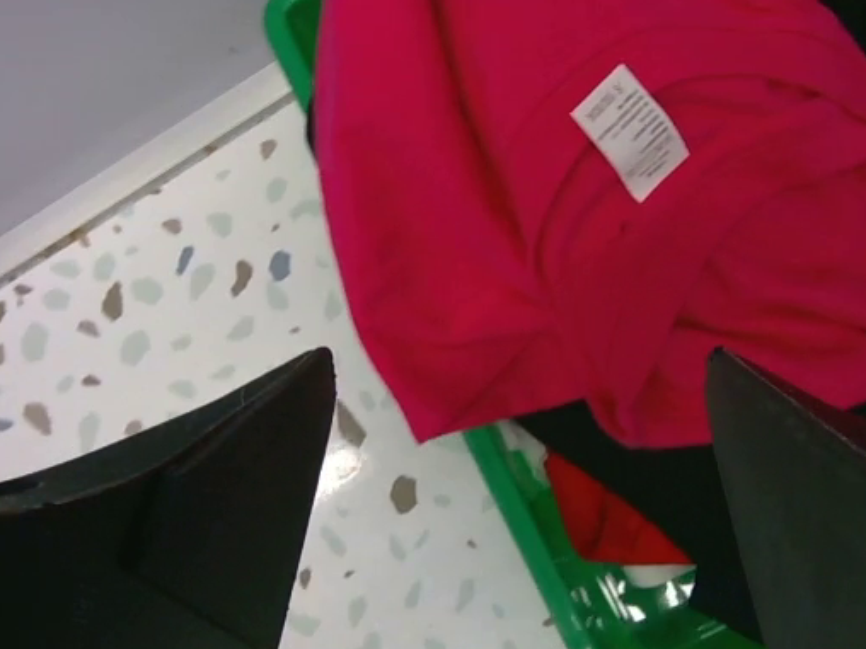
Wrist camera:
Would a 2 inches slot accommodate the small white neck label at (621, 118) widthwise?
A) No
B) Yes
=> B) Yes
Please determine how far apart the red cloth at (837, 241) and the small white neck label at (621, 118) are.
A) 6 inches
B) 4 inches
=> B) 4 inches
the depth at the small white neck label at (621, 118)?
A) 5 inches
B) 9 inches
=> B) 9 inches
